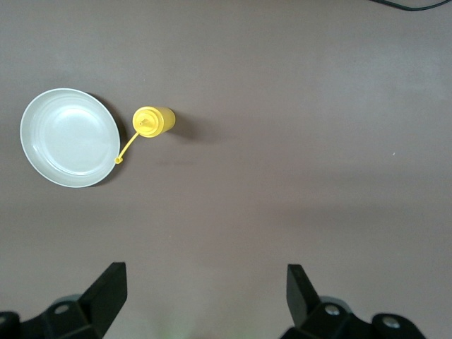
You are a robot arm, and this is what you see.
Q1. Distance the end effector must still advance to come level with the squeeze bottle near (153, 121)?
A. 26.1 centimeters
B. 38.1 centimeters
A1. A. 26.1 centimeters

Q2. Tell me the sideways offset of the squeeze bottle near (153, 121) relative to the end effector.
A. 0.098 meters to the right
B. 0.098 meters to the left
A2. B. 0.098 meters to the left

